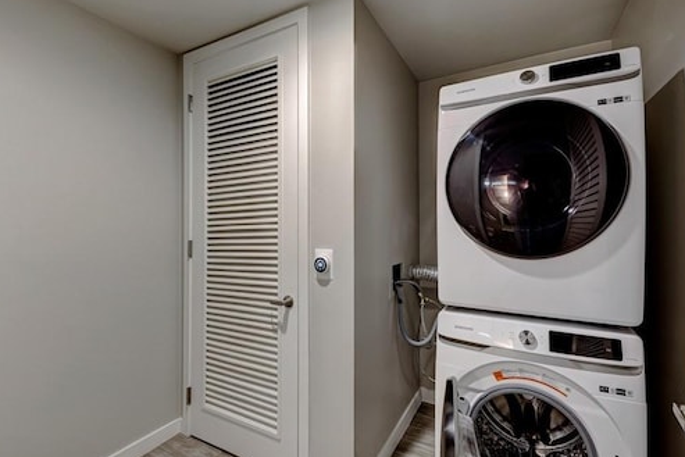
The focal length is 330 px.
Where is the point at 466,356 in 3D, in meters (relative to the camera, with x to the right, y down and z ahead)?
(0.46, 0.46, 1.17)

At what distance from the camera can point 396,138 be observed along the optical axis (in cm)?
199

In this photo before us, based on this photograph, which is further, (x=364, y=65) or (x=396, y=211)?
(x=396, y=211)

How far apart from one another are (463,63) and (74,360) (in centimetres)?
273

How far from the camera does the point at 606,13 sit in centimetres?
158

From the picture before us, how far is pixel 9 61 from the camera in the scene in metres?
1.46

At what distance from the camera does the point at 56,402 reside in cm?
159

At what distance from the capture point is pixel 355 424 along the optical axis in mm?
1462

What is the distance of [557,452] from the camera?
1.08 m

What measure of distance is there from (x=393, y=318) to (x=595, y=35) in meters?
1.97

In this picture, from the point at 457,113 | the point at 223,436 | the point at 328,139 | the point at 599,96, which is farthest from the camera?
the point at 223,436

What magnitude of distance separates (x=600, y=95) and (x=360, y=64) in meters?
0.97

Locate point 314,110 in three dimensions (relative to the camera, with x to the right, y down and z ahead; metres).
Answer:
(-0.12, -0.56, 1.58)

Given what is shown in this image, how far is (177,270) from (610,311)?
2.14 meters

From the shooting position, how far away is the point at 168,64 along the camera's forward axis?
2.05 meters

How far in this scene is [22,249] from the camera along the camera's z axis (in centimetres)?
149

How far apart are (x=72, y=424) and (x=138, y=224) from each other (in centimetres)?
98

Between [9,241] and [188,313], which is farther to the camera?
[188,313]

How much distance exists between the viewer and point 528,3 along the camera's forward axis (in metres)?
1.54

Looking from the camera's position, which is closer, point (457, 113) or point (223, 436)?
point (457, 113)

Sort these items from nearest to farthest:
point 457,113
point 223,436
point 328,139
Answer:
point 457,113 < point 328,139 < point 223,436

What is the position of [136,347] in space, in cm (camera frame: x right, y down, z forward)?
(-110, 65, 188)

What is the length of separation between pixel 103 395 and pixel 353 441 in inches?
50.4
